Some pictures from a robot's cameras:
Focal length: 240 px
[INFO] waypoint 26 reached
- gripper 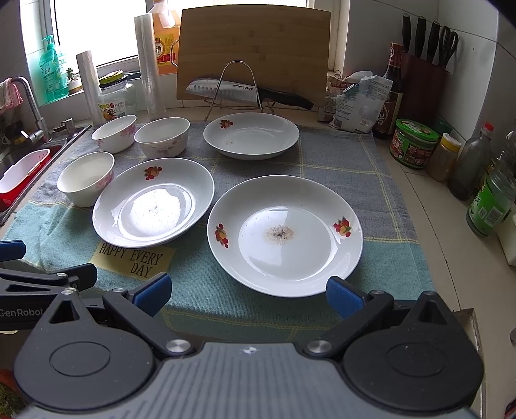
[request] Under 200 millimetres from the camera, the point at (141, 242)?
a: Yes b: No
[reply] b
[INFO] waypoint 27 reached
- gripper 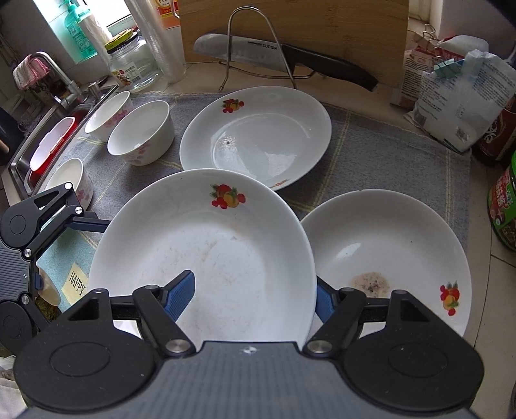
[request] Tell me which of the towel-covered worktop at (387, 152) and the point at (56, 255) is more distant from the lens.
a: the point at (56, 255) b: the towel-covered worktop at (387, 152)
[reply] a
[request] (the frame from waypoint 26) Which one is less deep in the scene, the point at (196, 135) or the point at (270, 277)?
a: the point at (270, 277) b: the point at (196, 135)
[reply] a
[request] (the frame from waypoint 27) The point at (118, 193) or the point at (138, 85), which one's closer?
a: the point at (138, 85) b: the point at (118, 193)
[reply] b
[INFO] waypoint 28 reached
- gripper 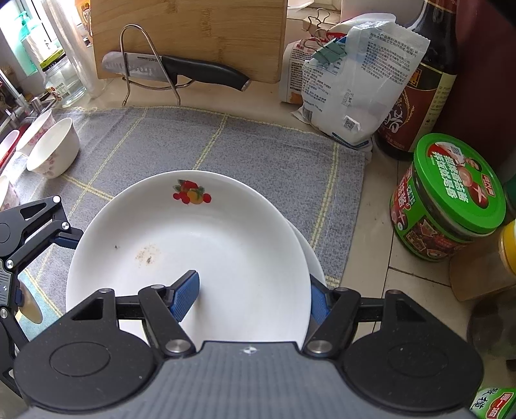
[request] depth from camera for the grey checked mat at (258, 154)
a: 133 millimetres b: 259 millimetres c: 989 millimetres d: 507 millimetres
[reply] b
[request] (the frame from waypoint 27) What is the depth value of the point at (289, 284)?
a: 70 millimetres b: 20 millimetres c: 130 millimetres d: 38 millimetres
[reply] c
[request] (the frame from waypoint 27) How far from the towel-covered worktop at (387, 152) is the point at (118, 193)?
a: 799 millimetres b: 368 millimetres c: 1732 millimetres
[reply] b
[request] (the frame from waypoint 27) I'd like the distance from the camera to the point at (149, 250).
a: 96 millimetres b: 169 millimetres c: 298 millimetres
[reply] b
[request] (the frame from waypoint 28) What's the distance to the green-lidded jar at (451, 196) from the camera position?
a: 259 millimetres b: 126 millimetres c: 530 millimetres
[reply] b
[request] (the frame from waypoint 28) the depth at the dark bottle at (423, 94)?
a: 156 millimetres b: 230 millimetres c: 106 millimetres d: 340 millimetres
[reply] a
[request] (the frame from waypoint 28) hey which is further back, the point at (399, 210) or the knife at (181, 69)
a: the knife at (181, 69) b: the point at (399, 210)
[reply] a
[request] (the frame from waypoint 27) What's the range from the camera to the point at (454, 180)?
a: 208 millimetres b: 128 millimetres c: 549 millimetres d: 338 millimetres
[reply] a
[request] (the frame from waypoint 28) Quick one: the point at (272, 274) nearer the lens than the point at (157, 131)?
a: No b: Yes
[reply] b
